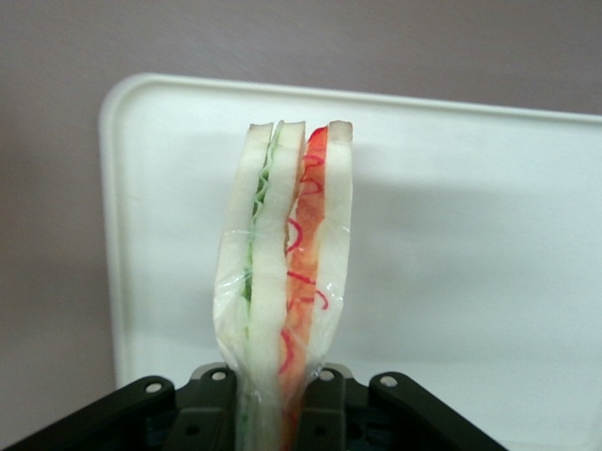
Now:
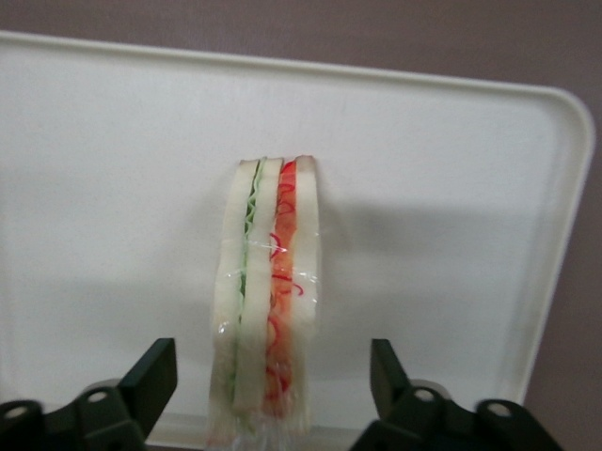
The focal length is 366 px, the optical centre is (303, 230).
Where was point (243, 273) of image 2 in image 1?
moved
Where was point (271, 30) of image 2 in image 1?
[419, 70]
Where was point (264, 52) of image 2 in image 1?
[411, 91]
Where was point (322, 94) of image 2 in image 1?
[462, 131]
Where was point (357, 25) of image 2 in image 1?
[503, 66]
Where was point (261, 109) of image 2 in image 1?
[403, 145]
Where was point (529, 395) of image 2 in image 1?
out of view
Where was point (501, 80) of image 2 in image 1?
out of view
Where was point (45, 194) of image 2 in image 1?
[191, 224]
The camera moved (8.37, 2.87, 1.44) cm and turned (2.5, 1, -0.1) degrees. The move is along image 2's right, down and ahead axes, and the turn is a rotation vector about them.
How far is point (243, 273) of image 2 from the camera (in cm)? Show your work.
Same point in image 1: it moved, so can't triangulate
Estimated depth ≈ 16.0 cm
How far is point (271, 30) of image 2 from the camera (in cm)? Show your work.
Same point in image 1: (419, 70)
Lens distortion: small
Corrected for the turn = (419, 70) rotated by (-2.5, -1, 0.1) degrees = (410, 90)
Parallax in x = 410 - 271 = 139 px
Pixels from centre = 410 - 303 = 107 px
Depth = (focal length * move right - pixels from centre * move ahead) / parallax = (366 * 8.37 - 107 * 1.44) / 139 = (3063.42 - 154.08) / 139 = 2909.34 / 139 = 20.9 cm
